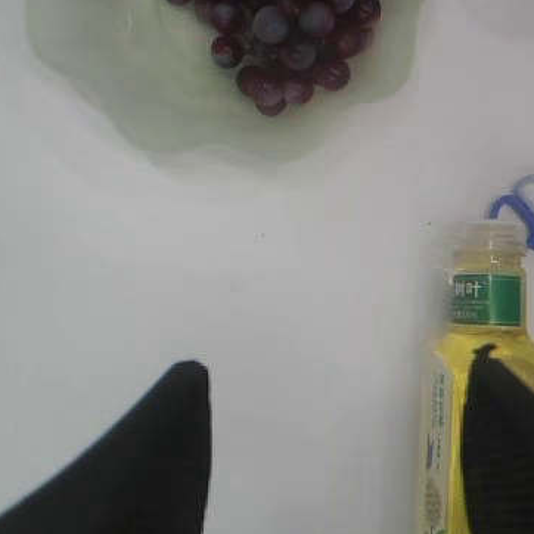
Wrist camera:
Is the bottle at x=487, y=314 to the left or right of the pale wavy plate at x=103, y=24 in the image?

right

The bottle at x=487, y=314 stays where it is. Does the grape at x=316, y=19 need to be moved left or right to reach it?

right

In screen terms, is the grape at x=316, y=19 up or down from the bottle at x=487, y=314?

up

Relative to the photo, should the pale wavy plate at x=103, y=24 be pushed down or up so it arrives at the bottle at x=487, y=314?

down

